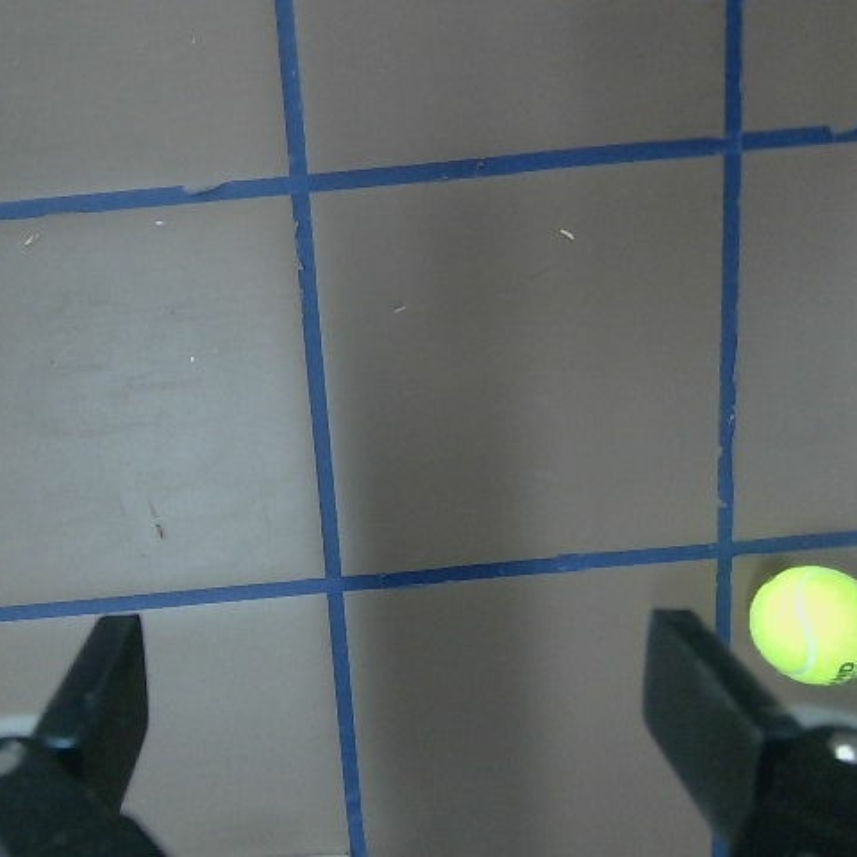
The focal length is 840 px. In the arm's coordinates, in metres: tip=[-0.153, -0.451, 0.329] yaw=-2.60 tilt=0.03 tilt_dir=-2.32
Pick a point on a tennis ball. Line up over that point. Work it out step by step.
Tennis ball: at (813, 616)
Going straight down, the gripper lands at: (350, 380)
Error right in the image ~ 0.254 m
Error up in the image ~ -0.129 m
Image right, in the arm's axes = (cos(yaw), sin(yaw)) = (cos(-2.60), sin(-2.60)) = (-0.857, -0.516)
Image up, in the arm's axes = (-sin(yaw), cos(yaw)) = (0.516, -0.857)
Move = error right * image right + error up * image up = 0.254 * (-0.857, -0.516) + (-0.129) * (0.516, -0.857) = (-0.284, -0.021) m
Goal = tip + move = (-0.153, -0.451) + (-0.284, -0.021) = (-0.437, -0.472) m
Length of the move = sqrt((-0.284)**2 + (-0.021)**2) = 0.285 m
Lined up to begin with (within 0.02 m)? 0.285 >= 0.02, so no
